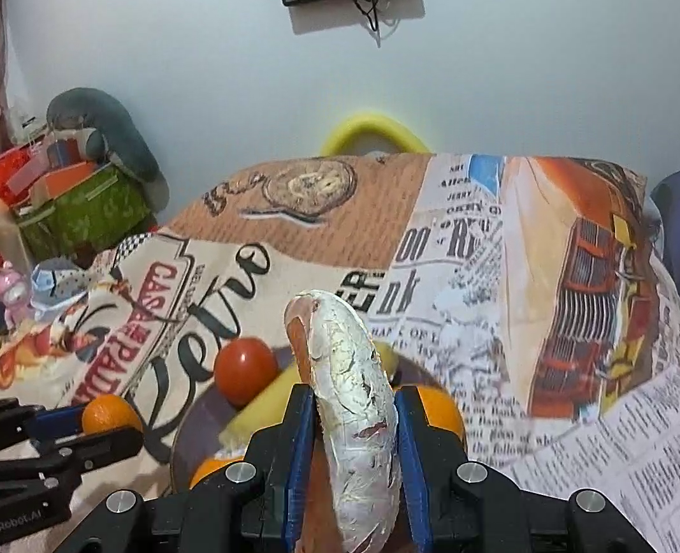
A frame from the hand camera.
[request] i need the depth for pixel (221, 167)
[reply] Close to 1.419 metres.
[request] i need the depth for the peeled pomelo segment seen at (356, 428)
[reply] Close to 0.105 metres.
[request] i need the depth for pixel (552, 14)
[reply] Close to 0.835 metres.
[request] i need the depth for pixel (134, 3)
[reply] Close to 1.075 metres.
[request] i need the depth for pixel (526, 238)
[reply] Close to 0.361 metres.
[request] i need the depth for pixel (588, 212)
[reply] Close to 0.370 metres.
